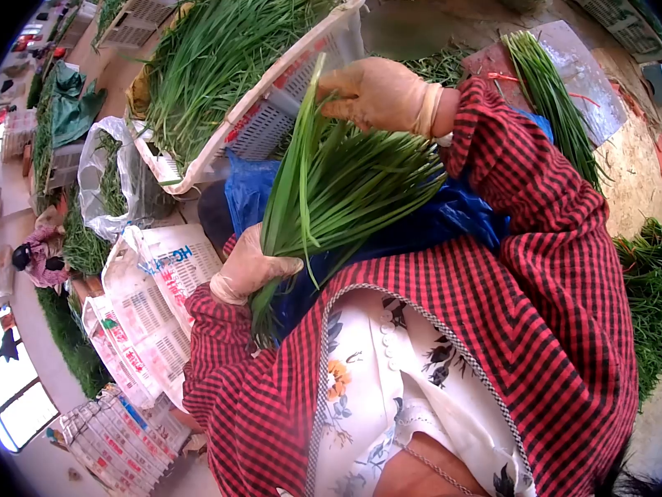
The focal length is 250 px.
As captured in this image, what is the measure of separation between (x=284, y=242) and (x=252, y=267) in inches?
1.94

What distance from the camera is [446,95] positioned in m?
0.173

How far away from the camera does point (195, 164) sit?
1.610ft

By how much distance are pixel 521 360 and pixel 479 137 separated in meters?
0.176

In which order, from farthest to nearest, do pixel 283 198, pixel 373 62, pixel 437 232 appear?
pixel 437 232
pixel 283 198
pixel 373 62

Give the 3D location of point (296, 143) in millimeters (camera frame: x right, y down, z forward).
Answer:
(-37, -109, 247)

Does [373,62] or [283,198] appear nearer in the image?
[373,62]

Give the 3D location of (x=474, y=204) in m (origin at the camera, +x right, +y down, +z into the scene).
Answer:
(0.210, -0.066, 0.326)

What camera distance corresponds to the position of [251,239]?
1.000 ft

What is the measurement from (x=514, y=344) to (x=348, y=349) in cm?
13.8

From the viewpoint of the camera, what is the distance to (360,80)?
190mm

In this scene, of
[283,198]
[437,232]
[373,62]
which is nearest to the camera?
[373,62]

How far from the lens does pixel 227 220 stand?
16.50 inches

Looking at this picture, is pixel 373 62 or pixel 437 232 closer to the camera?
pixel 373 62

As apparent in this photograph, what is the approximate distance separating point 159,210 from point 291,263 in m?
0.901

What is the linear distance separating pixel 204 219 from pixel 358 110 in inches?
13.32

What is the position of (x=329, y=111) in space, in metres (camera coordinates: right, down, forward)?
(-0.003, -0.145, 0.243)

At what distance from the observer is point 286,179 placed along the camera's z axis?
0.263 metres

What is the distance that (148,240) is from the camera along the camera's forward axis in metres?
0.634

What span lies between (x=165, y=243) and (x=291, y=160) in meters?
0.694

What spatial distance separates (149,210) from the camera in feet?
2.742

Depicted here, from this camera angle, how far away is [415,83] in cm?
18.1
